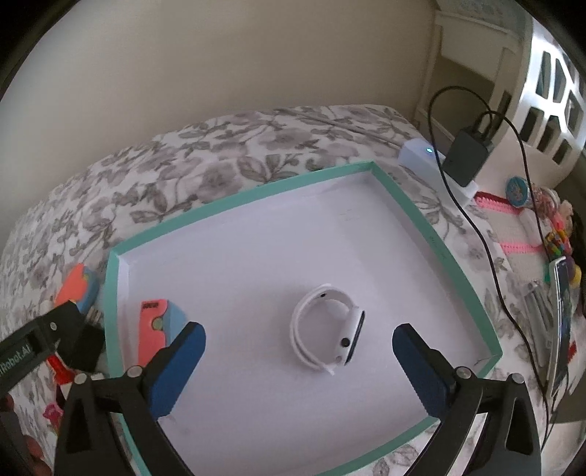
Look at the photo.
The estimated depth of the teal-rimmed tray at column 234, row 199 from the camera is 195 millimetres.
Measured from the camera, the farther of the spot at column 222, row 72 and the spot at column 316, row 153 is the spot at column 222, row 72.
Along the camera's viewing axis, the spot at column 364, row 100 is 392 millimetres out.
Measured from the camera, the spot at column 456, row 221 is 216 millimetres away.
